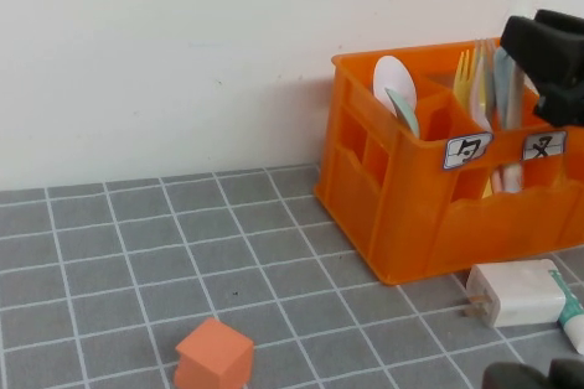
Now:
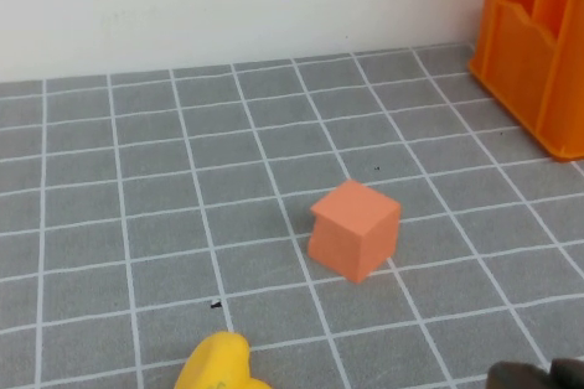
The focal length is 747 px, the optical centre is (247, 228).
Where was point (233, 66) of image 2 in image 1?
[105, 185]
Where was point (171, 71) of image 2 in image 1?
[46, 189]
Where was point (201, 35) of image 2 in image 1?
[75, 158]
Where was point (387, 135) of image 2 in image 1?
[245, 259]
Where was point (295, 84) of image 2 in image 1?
[163, 206]
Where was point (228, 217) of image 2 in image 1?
[102, 347]
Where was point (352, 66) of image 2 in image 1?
[215, 187]
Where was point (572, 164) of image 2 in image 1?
[397, 287]
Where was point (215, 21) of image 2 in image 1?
[88, 146]
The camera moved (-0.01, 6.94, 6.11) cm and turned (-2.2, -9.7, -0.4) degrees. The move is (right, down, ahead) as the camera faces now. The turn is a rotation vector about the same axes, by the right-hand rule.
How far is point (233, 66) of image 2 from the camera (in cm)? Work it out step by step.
Match in image 1: (105, 185)
Lens distortion: small
Corrected for the turn = (105, 185) rotated by (2.2, 9.7, 0.4) degrees = (233, 157)
Shift in y = 157 − 66 = 91 px
Pixels from centre = 157 − 228 = -71 px
Depth = (focal length × move down − pixels from centre × move ahead) / shift = (747 × 6.94 − (-71) × 6.11) / 91 = (5184.18 − (-433.81)) / 91 = 5617.99 / 91 = 61.7 cm
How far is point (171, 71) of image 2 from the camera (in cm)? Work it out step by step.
Match in image 1: (46, 189)
Lens distortion: small
Corrected for the turn = (46, 189) rotated by (2.2, 9.7, 0.4) degrees = (177, 161)
Shift in y = 161 − 71 = 90 px
Pixels from centre = 161 − 228 = -67 px
Depth = (focal length × move down − pixels from centre × move ahead) / shift = (747 × 6.94 − (-67) × 6.11) / 90 = (5184.18 − (-409.37)) / 90 = 5593.55 / 90 = 62.2 cm
